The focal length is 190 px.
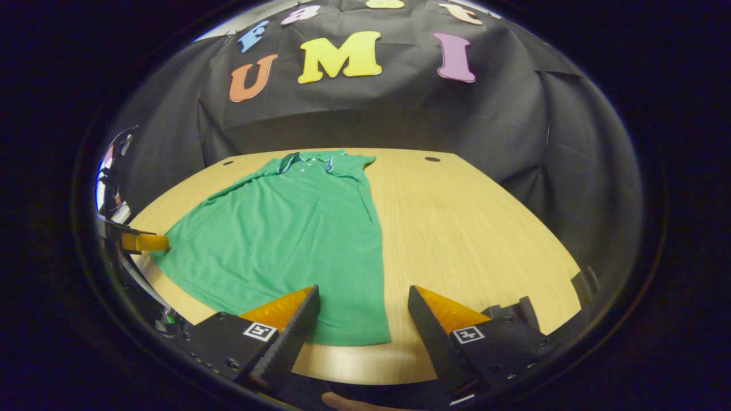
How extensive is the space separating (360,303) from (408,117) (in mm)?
684

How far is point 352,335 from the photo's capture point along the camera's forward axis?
121 mm

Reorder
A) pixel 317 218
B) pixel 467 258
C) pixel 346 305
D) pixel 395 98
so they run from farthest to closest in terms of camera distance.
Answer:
1. pixel 395 98
2. pixel 317 218
3. pixel 467 258
4. pixel 346 305

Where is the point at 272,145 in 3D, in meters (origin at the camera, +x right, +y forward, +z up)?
(-0.437, 0.713, 0.342)

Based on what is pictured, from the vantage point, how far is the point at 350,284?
17.1cm

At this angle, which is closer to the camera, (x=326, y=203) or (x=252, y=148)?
(x=326, y=203)

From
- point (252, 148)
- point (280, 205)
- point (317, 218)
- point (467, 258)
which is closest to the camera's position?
point (467, 258)

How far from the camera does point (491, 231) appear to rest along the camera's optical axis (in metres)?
0.24

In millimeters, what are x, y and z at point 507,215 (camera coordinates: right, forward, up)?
(267, 272, -10)

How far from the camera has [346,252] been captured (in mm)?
211

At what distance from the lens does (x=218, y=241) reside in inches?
8.18

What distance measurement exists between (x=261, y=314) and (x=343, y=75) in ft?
2.63

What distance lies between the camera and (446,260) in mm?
196

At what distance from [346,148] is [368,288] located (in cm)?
65.0

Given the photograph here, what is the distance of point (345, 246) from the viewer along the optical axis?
22.1cm

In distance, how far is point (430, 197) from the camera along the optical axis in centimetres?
33.0

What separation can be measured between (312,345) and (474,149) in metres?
0.80

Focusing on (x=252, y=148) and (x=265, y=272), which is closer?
(x=265, y=272)

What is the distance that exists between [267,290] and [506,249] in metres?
0.31

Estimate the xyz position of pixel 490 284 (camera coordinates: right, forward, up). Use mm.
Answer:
(142, 157, -96)

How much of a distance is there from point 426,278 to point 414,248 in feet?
0.17

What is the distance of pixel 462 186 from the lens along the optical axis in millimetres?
378

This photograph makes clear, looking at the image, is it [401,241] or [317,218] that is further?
[317,218]
